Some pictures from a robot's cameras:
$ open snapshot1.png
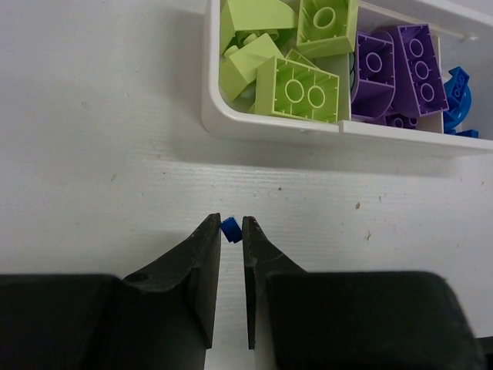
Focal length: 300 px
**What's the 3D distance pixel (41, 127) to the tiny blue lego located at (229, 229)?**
roughly 11.9 cm

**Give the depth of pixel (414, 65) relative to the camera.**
I'd say 20.6 cm.

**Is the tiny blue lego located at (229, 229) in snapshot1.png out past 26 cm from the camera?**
no

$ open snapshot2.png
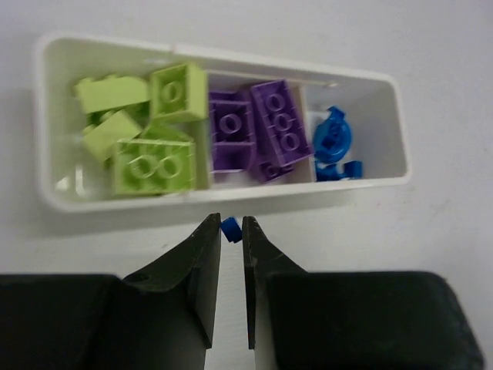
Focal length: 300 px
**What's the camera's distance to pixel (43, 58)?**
That's 15.6 cm.

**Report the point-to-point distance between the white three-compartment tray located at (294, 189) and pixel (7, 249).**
It comes to 18.7 cm.

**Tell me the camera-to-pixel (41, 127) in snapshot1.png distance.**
Around 16.4 cm.

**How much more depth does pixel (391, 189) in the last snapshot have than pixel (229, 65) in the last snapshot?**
Pixel (391, 189) in the last snapshot is farther by 13.0 cm.

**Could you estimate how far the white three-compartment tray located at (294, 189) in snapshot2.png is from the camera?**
About 20.5 cm.

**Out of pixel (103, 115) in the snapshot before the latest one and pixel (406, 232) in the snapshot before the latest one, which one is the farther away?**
Pixel (406, 232) in the snapshot before the latest one is more distant.

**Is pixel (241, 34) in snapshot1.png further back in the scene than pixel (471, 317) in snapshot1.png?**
no

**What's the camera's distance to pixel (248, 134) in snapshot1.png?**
It's 18.4 cm away.

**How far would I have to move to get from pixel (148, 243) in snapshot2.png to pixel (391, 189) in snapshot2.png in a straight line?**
They're about 26.2 cm apart.

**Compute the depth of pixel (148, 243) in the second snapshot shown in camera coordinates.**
Roughly 22.2 cm from the viewpoint.

